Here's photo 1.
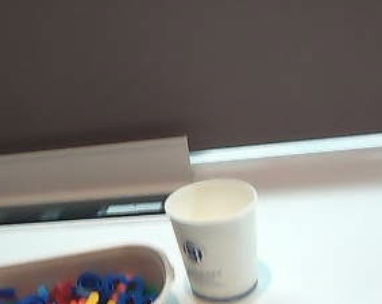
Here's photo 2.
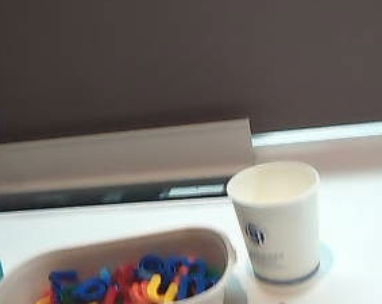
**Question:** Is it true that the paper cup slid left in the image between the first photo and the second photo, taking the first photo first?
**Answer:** No

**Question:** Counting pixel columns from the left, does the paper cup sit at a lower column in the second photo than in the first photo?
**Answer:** No

